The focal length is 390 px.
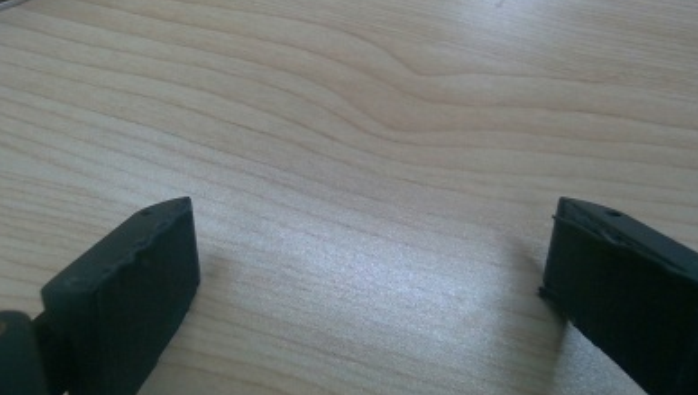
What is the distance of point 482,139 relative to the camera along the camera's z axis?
0.401 ft

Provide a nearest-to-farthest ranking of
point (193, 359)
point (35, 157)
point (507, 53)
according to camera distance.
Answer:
1. point (193, 359)
2. point (35, 157)
3. point (507, 53)

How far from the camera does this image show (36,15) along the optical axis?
141mm

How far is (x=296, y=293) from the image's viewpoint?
10.0 cm

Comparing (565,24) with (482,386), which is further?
(565,24)

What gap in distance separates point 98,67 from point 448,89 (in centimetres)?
11.9

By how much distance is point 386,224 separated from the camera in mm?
109

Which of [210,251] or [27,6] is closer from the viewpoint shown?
[210,251]

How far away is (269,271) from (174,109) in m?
0.063

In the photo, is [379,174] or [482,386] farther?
[379,174]

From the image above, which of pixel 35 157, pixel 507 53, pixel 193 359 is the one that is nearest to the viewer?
pixel 193 359

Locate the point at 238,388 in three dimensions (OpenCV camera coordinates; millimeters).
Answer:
(-26, 44, 90)

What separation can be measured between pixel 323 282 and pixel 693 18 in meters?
0.168

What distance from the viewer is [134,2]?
146 mm

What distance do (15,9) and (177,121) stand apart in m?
0.089

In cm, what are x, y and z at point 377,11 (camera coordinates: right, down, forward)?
(1.1, -7.0, 14.6)

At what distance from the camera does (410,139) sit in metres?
0.121

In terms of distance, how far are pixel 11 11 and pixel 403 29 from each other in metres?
0.147

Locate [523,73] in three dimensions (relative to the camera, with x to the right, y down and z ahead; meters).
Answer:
(0.060, -0.043, 0.135)

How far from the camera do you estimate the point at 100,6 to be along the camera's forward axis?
0.144 metres

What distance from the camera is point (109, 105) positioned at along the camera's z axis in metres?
0.124

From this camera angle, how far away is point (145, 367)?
6.3 centimetres

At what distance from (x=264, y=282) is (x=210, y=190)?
3.2 centimetres
